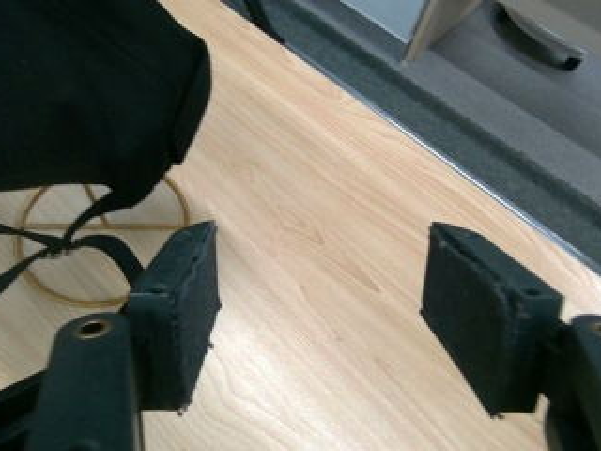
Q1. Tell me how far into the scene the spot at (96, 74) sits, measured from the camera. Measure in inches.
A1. The spot at (96, 74) sits 7.7 in from the camera.

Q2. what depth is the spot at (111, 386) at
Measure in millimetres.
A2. Relative to the camera, the spot at (111, 386) sits at a depth of 53 mm.

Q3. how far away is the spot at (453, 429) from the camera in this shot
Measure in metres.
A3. In camera coordinates, the spot at (453, 429) has a depth of 0.345 m.

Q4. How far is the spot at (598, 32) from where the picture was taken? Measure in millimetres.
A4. In camera coordinates, the spot at (598, 32) has a depth of 1148 mm.

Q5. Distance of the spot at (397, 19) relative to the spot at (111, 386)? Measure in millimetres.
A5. As the crow flies, the spot at (111, 386) to the spot at (397, 19) is 1621 mm.

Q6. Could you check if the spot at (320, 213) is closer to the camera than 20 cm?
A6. no

